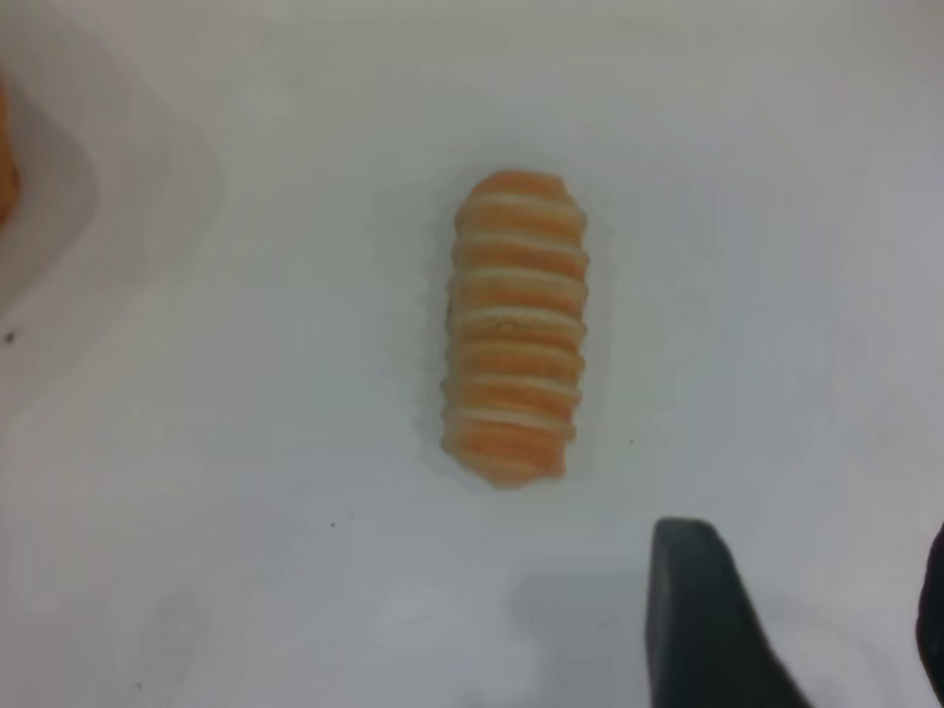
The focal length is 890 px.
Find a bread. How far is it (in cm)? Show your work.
Location: (519, 283)
Opposite edges: (507, 485), (526, 171)
Apparent size = sqrt((526 - 507)^2 + (485 - 171)^2) = 315 px
Physical size ≈ 14.8 cm
Distance = focal length * physical size / apparent size = 890 * 14.8 / 315 = 41.8 cm
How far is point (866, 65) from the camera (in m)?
0.48
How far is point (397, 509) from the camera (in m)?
0.41
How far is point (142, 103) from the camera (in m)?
0.47
